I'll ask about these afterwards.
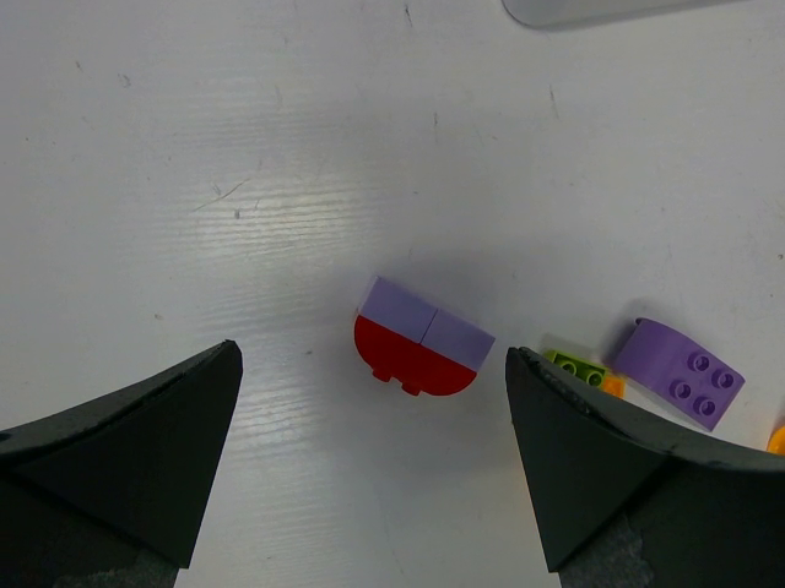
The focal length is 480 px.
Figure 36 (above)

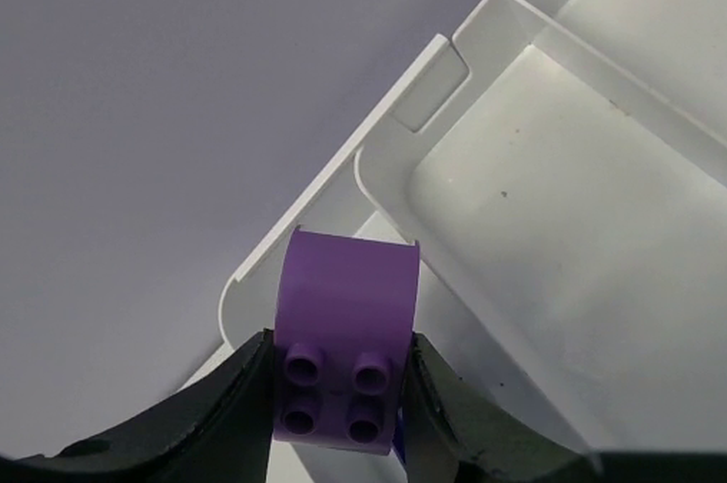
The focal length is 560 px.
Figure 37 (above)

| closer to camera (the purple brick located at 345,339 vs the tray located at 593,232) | The purple brick. |
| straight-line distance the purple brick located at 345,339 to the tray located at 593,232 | 10.5 cm. |
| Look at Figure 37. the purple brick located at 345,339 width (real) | 3.1 cm. |
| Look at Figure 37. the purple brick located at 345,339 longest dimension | 5.2 cm. |
